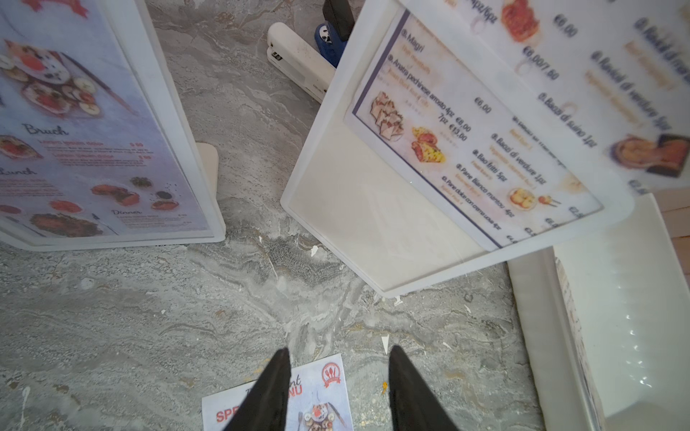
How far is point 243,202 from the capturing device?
274 mm

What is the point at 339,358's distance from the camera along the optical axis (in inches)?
10.43

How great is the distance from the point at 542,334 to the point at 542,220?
0.24 meters

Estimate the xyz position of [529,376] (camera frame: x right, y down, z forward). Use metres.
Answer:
(0.254, 0.195, 0.321)

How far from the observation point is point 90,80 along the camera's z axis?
109mm

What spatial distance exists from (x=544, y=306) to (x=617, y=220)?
21.6cm

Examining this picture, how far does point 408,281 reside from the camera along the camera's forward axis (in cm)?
24.4

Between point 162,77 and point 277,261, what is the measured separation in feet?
0.62

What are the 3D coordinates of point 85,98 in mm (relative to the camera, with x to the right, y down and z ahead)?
(-121, -55, 115)

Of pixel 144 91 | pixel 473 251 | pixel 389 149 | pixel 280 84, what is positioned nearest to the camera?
pixel 144 91

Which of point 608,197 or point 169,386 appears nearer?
point 608,197

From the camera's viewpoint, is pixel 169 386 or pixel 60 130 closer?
pixel 60 130

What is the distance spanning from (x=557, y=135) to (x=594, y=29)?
0.122 feet

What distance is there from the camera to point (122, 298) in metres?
0.23

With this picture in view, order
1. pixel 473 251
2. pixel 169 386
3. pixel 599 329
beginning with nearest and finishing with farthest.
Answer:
1. pixel 473 251
2. pixel 169 386
3. pixel 599 329

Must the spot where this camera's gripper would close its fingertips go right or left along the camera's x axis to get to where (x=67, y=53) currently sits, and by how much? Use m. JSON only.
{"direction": "left", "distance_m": 0.112}

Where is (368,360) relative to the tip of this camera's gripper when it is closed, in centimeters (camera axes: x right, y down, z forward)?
(3.4, 9.7, 17.7)

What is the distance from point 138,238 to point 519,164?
301 millimetres

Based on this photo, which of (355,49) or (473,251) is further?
(473,251)

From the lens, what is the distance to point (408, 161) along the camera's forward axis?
0.496 feet

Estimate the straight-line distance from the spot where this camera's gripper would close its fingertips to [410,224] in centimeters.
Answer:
11.9

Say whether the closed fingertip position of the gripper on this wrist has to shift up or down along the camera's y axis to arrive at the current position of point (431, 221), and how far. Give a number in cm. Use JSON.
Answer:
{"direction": "up", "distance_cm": 5.0}

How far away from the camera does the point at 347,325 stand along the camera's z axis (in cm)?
27.5

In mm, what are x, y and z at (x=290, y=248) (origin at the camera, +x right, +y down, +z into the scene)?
(-55, 30, 277)

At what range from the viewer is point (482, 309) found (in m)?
0.32

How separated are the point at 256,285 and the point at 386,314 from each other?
0.15 meters

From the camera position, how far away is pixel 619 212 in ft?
0.39
